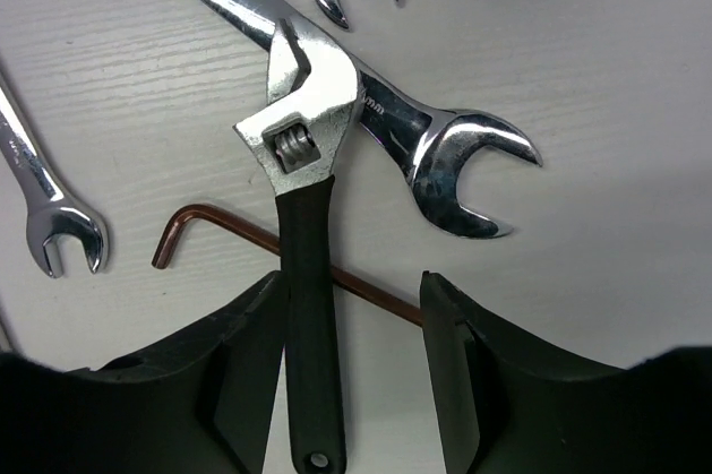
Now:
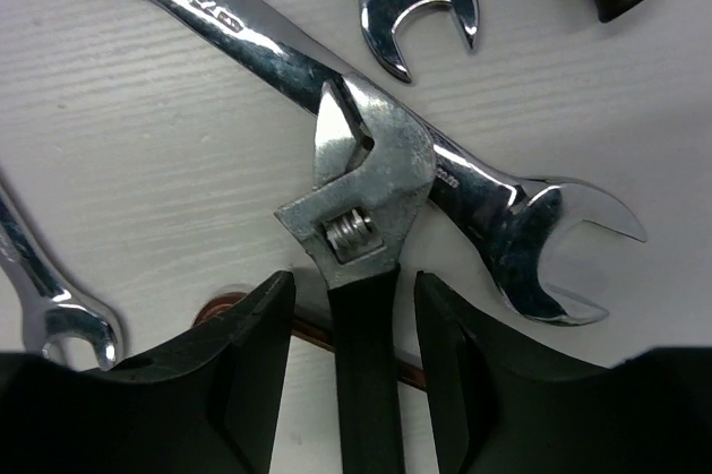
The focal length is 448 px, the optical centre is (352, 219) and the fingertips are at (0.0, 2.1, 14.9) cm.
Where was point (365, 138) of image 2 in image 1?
[304, 64]
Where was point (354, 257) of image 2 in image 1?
[297, 168]
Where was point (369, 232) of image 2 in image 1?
[311, 146]
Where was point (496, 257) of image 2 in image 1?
[415, 174]
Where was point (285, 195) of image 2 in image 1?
[244, 116]
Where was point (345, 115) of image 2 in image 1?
[291, 46]
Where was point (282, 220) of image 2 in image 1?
[239, 132]
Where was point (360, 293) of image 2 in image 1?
[301, 199]
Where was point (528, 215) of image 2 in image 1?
[442, 139]
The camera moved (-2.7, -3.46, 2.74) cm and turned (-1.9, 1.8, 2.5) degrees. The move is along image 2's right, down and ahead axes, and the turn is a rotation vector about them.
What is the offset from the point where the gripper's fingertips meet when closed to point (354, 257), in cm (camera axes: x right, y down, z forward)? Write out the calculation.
In image 1: (297, 168)
Lens distortion: small
Corrected for the turn = (297, 168) rotated by (1.9, -1.8, -2.5) degrees = (280, 155)
Parallax in y = 155 - 257 = -102 px
Pixels from centre = 155 - 219 = -64 px
Depth = (focal length * move down - pixels from centre * move ahead) / parallax = (448 * (-3.46) - (-64) * 2.74) / (-102) = (-1550.08 - (-175.36)) / (-102) = -1374.72 / (-102) = 13.5 cm
Right of the camera = (x - centre x) * depth / focal length = (354 - 352) * 13.5 / 448 = 0.1 cm
Down from the camera = (y - centre y) * depth / focal length = (257 - 219) * 13.5 / 448 = 1.1 cm
From the fingertips = (right, down, depth) - fingertips = (0.1, 1.1, 13.5) - (0.0, 2.1, 14.9) = (0.1, -1.0, -1.4) cm
Is that point where the fingertips would close? maybe
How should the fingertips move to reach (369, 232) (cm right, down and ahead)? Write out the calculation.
In image 1: (311, 146)
Lens distortion: small
Corrected for the turn = (311, 146) rotated by (1.9, -1.8, -2.5) degrees = (293, 133)
Parallax in y = 133 - 232 = -99 px
Pixels from centre = 133 - 219 = -86 px
Depth = (focal length * move down - pixels from centre * move ahead) / parallax = (448 * (-3.46) - (-86) * 2.74) / (-99) = (-1550.08 - (-235.64)) / (-99) = -1314.44 / (-99) = 13.3 cm
Right of the camera = (x - centre x) * depth / focal length = (369 - 352) * 13.3 / 448 = 0.5 cm
Down from the camera = (y - centre y) * depth / focal length = (232 - 219) * 13.3 / 448 = 0.4 cm
From the fingertips = (right, down, depth) - fingertips = (0.5, 0.4, 13.3) - (0.0, 2.1, 14.9) = (0.5, -1.7, -1.6) cm
Is that point where the fingertips would close? no
